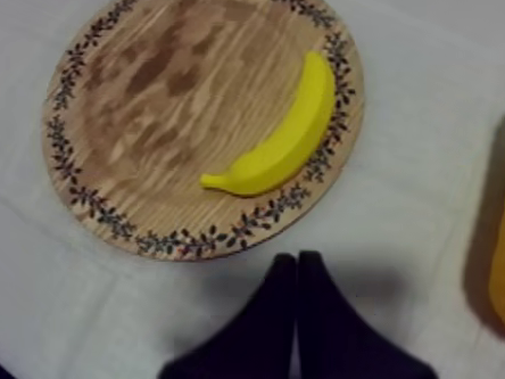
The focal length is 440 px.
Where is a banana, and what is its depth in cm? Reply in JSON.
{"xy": [286, 136], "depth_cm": 33.1}
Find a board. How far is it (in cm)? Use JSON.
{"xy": [163, 98], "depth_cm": 38.4}
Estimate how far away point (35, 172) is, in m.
0.359
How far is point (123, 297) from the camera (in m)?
0.326
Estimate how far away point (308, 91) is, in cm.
34.2
